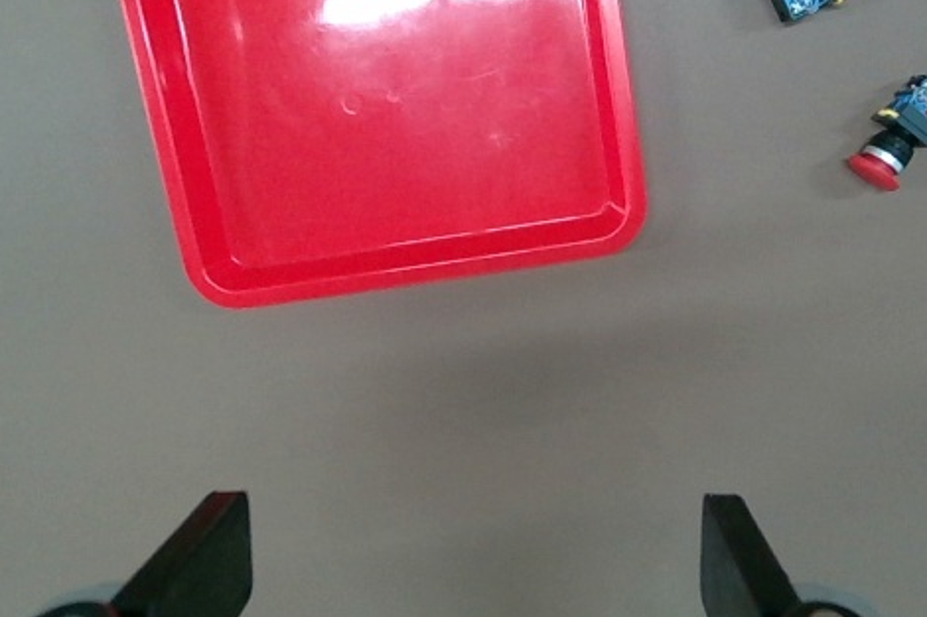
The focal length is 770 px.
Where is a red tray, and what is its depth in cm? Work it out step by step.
Pixel: (387, 79)
Edge pixels: (150, 124), (624, 51)
Apparent size = √((624 − 150)² + (124 − 51)²) = 480 px
Physical size ≈ 33.1 cm
Depth = focal length × physical size ÷ apparent size = 770 × 33.1 ÷ 480 = 53.1 cm
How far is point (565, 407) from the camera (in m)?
0.58
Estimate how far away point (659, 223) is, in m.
0.56
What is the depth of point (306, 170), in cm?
55.6
